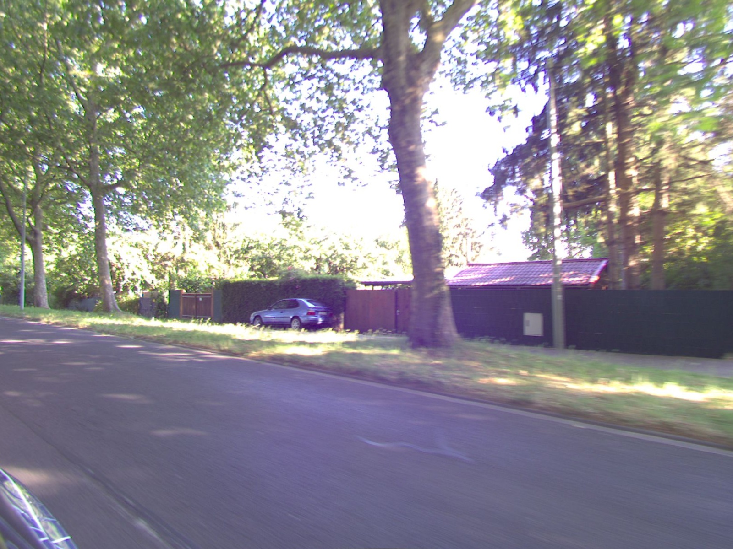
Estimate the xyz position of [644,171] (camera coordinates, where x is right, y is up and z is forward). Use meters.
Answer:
(9.11, 3.27, 14.57)

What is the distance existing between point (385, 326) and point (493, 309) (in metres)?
4.89

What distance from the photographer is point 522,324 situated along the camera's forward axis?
14.1 metres

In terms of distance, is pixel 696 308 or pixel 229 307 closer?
pixel 696 308

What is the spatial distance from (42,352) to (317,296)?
37.6 feet

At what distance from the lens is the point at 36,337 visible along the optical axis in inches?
551

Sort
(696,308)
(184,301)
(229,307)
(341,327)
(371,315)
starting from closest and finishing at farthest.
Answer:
1. (696,308)
2. (371,315)
3. (341,327)
4. (229,307)
5. (184,301)

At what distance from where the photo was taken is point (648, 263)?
1436 cm

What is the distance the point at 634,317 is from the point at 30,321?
23.2 m

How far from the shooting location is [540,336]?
1370 cm

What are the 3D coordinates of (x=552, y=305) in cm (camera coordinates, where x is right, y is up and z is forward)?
(558, -90, 1345)

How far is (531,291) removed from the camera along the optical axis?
1652cm

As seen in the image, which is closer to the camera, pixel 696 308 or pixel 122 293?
pixel 696 308

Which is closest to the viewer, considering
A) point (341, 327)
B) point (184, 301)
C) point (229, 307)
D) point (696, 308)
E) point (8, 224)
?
point (696, 308)

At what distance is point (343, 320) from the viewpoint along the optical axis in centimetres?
2001

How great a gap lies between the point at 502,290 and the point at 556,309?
15.4 ft

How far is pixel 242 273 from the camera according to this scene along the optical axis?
34.7m

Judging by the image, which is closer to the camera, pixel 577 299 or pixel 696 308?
pixel 696 308

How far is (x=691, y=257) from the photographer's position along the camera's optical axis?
45.1 feet

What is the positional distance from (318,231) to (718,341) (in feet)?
65.6

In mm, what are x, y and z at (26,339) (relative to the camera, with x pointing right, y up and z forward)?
(-9683, -1810, 13498)

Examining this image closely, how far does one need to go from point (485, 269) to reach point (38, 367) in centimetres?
1609

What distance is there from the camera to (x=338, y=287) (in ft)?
66.8
